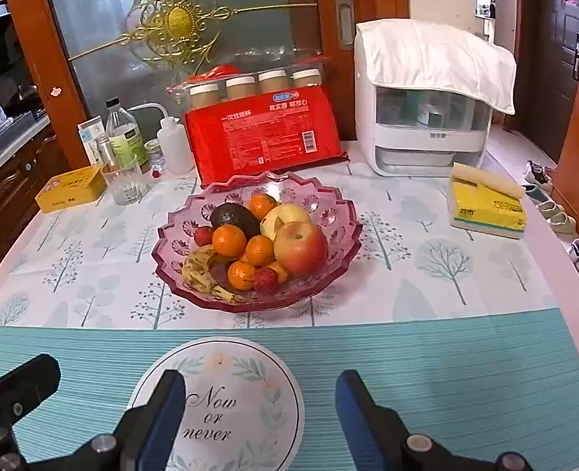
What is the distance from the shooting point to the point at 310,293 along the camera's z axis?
35.5 centimetres

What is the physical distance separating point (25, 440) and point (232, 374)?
0.309m

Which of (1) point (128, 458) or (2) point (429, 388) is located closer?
(1) point (128, 458)

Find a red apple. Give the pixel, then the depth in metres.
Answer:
(301, 246), 0.404 metres

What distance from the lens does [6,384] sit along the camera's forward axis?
0.085 metres

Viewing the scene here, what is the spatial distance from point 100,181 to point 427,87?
712 mm

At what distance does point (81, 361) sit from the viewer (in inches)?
14.78

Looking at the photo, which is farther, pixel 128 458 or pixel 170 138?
pixel 170 138

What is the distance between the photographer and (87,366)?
1.211ft

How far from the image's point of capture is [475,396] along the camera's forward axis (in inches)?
12.23

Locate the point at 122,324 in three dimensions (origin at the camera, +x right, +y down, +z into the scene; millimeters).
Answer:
(-234, 120, 422)

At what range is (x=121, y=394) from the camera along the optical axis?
13.36 inches

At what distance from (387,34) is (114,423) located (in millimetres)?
685

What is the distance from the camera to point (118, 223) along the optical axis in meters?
0.605

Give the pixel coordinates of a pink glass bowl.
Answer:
[339, 219]

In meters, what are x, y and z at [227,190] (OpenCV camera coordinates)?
(-0.098, -0.075, 0.542)

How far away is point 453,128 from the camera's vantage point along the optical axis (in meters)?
0.561

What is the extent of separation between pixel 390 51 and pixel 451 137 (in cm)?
19.5

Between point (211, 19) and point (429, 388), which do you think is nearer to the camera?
point (429, 388)
